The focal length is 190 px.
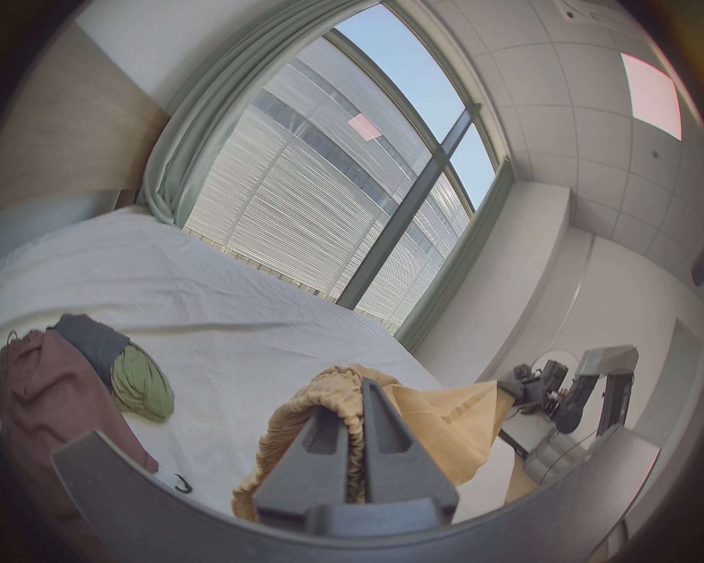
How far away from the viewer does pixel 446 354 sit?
6.030 ft

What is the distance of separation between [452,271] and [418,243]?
0.529 m

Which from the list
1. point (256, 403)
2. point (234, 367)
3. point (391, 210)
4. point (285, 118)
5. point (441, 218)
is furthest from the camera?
point (441, 218)

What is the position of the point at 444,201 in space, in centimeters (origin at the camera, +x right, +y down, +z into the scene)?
(94.8, -80.9, 171.3)

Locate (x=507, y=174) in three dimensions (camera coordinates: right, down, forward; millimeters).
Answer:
(2039, -1402, 1818)

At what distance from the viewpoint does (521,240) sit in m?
1.702

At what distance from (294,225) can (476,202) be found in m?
2.141

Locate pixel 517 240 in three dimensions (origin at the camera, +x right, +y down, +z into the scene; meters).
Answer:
(1.935, -0.475, 1.733)

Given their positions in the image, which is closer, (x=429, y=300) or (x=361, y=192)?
(x=361, y=192)

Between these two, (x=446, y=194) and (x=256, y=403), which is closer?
(x=256, y=403)

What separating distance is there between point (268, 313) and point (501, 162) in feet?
9.853

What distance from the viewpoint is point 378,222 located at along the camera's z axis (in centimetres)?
153.8

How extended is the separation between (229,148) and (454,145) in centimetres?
183.2

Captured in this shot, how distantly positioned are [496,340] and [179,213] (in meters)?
2.669

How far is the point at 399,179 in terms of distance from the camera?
4.820 ft

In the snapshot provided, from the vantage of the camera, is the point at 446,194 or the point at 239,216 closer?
the point at 239,216

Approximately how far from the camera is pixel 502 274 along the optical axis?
68.87 inches

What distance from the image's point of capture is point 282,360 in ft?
1.689

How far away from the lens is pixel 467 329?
1799 millimetres

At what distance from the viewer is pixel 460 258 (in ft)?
6.116

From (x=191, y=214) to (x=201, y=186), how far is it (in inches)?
7.46

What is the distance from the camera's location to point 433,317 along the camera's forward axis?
6.591ft

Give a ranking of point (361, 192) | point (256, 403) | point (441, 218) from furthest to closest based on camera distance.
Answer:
point (441, 218), point (361, 192), point (256, 403)
